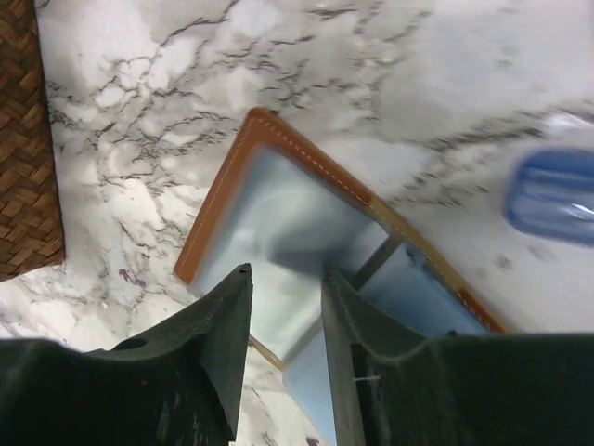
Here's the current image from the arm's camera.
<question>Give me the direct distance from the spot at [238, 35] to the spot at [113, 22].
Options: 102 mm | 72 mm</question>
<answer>72 mm</answer>
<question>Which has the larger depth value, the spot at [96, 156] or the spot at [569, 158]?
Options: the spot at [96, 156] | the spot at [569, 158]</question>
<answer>the spot at [96, 156]</answer>
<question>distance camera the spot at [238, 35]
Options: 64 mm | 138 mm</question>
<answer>138 mm</answer>
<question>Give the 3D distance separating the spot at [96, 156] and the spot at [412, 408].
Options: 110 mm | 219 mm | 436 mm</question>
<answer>219 mm</answer>
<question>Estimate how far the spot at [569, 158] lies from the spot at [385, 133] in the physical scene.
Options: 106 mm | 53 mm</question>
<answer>53 mm</answer>
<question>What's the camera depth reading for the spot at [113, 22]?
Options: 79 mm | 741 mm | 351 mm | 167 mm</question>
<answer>167 mm</answer>
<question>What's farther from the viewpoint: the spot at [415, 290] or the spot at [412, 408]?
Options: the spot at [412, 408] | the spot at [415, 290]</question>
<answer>the spot at [415, 290]</answer>
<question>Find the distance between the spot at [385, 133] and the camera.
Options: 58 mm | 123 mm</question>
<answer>123 mm</answer>
